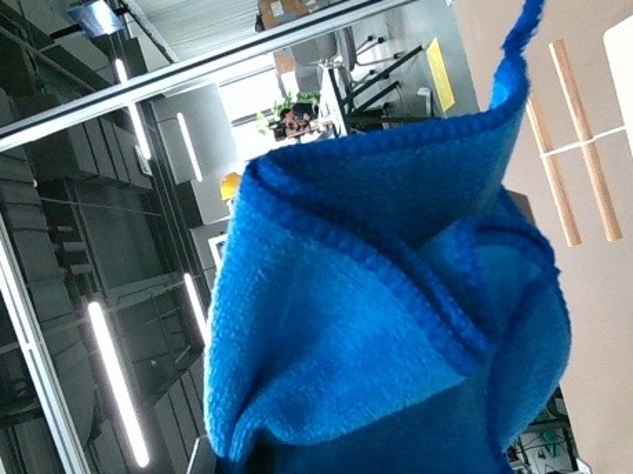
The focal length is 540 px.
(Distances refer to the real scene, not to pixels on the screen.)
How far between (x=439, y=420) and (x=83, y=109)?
1.239 metres

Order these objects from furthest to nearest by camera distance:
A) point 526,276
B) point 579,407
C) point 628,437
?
point 579,407, point 628,437, point 526,276

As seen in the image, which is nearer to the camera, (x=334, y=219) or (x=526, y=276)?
(x=334, y=219)

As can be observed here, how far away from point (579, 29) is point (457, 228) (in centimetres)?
78.9

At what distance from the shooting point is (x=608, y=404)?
1.026 m

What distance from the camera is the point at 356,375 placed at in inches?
5.08

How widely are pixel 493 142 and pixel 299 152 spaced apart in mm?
46

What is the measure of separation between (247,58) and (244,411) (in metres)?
1.144

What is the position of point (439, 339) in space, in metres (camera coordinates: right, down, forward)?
(0.027, 0.023, 0.121)

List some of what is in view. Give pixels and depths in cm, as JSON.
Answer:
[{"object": "towel", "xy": [378, 339], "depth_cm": 12.7}]

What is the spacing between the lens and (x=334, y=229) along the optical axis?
4.71 inches

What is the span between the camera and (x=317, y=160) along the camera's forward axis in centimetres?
12.3

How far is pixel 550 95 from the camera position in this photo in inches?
35.50

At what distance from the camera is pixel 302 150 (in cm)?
12.3

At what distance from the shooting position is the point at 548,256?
0.476 ft

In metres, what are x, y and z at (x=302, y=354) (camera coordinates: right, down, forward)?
(-0.004, 0.029, 0.132)

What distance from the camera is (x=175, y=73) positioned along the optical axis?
116.5 cm

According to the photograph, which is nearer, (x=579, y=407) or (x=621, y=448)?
(x=621, y=448)
